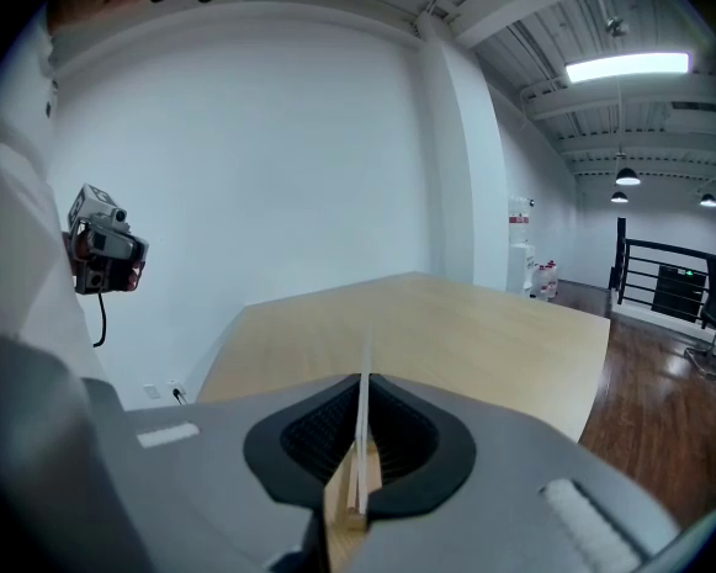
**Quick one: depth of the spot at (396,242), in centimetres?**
109.6

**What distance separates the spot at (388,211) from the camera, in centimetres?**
103.8

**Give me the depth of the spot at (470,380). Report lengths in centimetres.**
26.8

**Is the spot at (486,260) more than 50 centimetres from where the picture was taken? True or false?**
true

